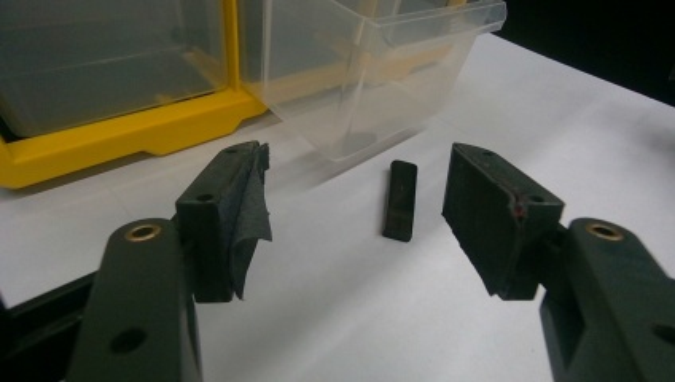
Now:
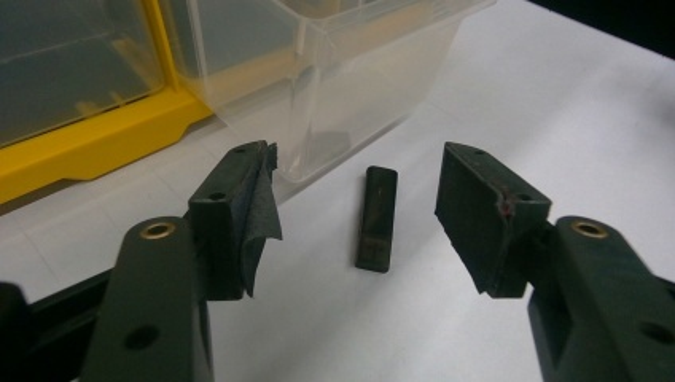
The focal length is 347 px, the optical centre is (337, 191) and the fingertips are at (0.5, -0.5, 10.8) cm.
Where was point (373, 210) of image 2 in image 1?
[398, 192]
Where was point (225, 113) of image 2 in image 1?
[279, 111]
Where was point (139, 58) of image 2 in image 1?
[206, 65]
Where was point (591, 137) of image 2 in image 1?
[587, 155]
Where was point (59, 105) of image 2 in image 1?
[142, 94]
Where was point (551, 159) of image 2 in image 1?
[551, 170]
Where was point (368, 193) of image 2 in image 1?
[392, 181]
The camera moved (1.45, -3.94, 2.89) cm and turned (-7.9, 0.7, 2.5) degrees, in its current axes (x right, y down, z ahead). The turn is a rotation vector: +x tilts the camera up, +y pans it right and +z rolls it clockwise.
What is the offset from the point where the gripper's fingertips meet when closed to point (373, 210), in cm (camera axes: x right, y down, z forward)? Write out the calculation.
Match in image 1: (398, 192)
Lens distortion: small
Corrected for the turn = (398, 192) rotated by (7.9, -0.7, -2.5) degrees = (393, 141)
Disparity in y = 141 − 210 = -69 px
Pixels from centre = 141 − 191 = -50 px
Depth = (focal length × move down − pixels from centre × move ahead) / disparity = (347 × (-3.94) − (-50) × 2.89) / (-69) = (-1367.18 − (-144.5)) / (-69) = -1222.68 / (-69) = 17.7 cm
Right of the camera = (x − centre x) × depth / focal length = (373 − 337) × 17.7 / 347 = 1.8 cm
Down from the camera = (y − centre y) × depth / focal length = (210 − 191) × 17.7 / 347 = 1.0 cm
From the fingertips = (right, down, depth) − fingertips = (1.8, 1.0, 17.7) − (0.5, -0.5, 10.8) = (1.3, 1.5, 6.9) cm
If I closed now, would that point be between the fingertips? no
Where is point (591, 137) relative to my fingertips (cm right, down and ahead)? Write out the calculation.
Match in image 1: (587, 155)
Lens distortion: small
Corrected for the turn = (587, 155) rotated by (7.9, -0.7, -2.5) degrees = (584, 95)
Disparity in y = 95 − 137 = -42 px
Pixels from centre = 95 − 191 = -96 px
Depth = (focal length × move down − pixels from centre × move ahead) / disparity = (347 × (-3.94) − (-96) × 2.89) / (-42) = (-1367.18 − (-277.44)) / (-42) = -1089.74 / (-42) = 25.9 cm
Right of the camera ≈ 19.1 cm
Down from the camera ≈ -4.1 cm
From the fingertips = (right, down, depth) − fingertips = (19.1, -4.1, 25.9) − (0.5, -0.5, 10.8) = (18.6, -3.6, 15.1) cm
If I closed now, would that point be between the fingertips? no
